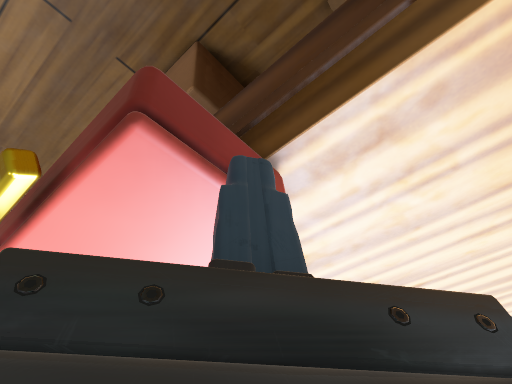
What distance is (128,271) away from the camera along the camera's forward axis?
61 millimetres

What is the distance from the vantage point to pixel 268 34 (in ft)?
2.948

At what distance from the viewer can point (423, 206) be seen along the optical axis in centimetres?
30.0

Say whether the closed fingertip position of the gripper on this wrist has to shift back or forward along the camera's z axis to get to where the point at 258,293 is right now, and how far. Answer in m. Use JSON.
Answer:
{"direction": "back", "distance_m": 0.090}

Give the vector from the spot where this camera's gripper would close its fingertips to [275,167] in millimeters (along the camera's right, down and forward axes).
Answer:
(19, -11, 92)

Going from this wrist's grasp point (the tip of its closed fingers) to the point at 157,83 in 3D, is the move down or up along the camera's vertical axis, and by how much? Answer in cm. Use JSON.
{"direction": "up", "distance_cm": 4.9}

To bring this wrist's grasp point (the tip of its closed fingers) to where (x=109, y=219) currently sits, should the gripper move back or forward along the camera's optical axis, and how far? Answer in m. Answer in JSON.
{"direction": "forward", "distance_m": 0.025}

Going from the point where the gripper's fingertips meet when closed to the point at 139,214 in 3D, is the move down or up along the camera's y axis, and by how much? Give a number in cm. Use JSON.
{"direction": "down", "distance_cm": 2.2}

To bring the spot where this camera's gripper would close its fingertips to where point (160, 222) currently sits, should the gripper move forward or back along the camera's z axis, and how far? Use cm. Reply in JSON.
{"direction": "forward", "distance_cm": 3.1}

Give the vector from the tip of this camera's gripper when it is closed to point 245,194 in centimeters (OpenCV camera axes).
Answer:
(0.0, 1.0, -3.7)

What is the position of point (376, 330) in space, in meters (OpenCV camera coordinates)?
(0.024, 0.027, 0.060)

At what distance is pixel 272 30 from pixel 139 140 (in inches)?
34.63

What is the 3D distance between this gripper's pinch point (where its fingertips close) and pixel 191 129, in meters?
0.042

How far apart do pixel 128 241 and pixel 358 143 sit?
17.7 cm

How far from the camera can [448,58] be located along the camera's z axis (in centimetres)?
19.1

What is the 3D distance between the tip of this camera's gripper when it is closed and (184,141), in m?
0.039

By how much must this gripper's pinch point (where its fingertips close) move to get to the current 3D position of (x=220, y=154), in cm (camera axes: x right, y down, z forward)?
(-1.7, -1.3, 2.5)

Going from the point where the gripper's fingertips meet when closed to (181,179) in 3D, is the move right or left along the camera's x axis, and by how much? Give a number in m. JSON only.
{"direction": "left", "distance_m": 0.035}

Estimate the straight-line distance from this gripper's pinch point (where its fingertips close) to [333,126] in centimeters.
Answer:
9.8

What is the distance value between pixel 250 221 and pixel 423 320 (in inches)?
2.23
